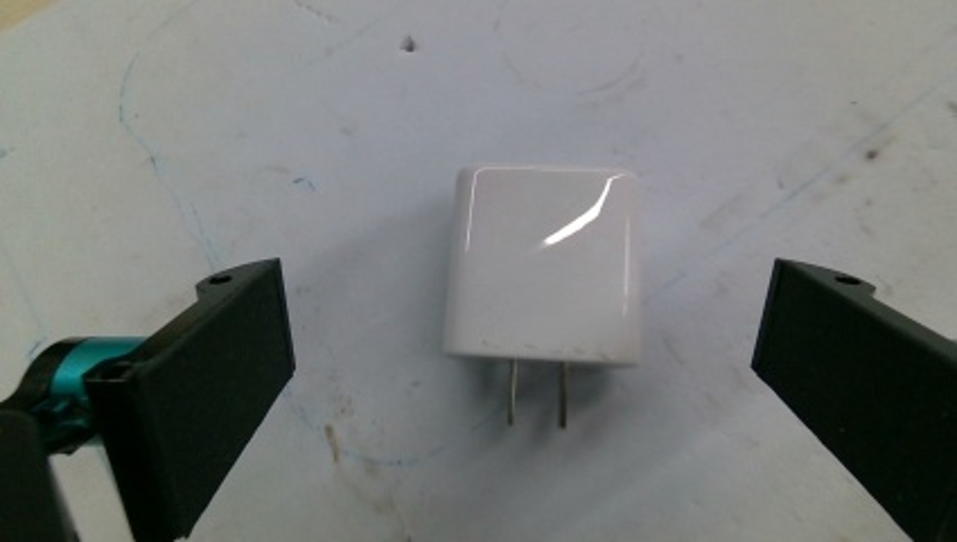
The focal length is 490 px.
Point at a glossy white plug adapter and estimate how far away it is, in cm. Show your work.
Position in the image: (542, 272)
Opposite edges: (449, 292), (640, 300)
Size in the image = √((640 - 449)² + (300 - 292)²) = 191 px
Physical size ≈ 4.5 cm
Distance from the camera = focal length · physical size / size in the image = 490 · 4.5 / 191 = 11.5 cm
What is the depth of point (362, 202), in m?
0.153
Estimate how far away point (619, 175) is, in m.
0.121
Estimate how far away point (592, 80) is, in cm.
16.0
